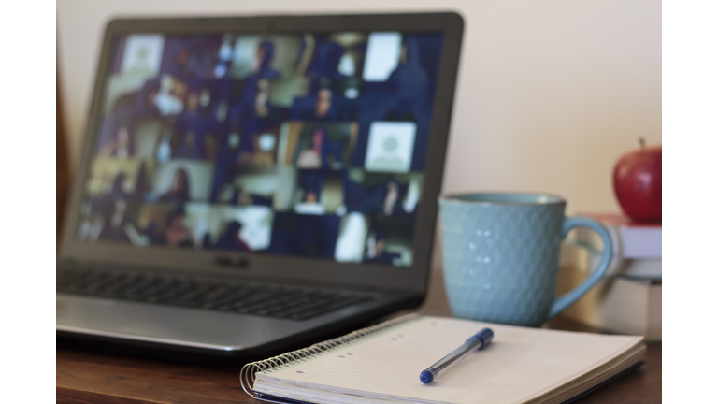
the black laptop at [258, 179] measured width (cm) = 33.1
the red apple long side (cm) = 6.8
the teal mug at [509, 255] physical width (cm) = 13.3
